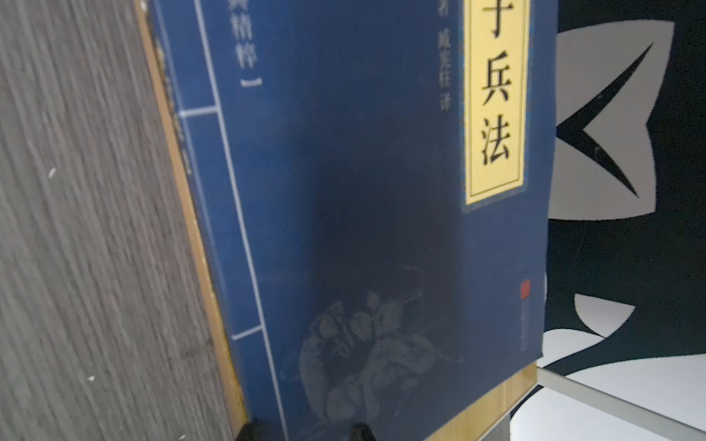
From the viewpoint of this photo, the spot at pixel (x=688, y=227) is 251 millimeters away.
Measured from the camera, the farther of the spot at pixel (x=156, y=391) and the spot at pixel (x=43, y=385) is the spot at pixel (x=156, y=391).
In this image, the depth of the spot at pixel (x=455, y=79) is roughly 117 millimeters.
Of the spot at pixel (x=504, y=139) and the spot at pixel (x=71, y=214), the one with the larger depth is the spot at pixel (x=504, y=139).
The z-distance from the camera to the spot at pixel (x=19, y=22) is 94 millimeters.
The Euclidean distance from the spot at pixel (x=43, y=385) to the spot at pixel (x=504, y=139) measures 174 millimeters.
